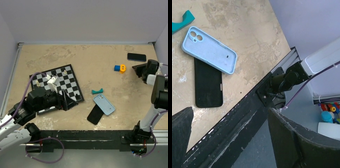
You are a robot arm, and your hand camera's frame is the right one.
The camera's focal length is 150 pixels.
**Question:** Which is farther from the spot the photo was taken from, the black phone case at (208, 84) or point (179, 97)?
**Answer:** The black phone case at (208, 84).

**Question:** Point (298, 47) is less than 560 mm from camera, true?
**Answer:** No.

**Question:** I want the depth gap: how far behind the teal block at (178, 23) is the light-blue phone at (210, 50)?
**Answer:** Approximately 65 mm.

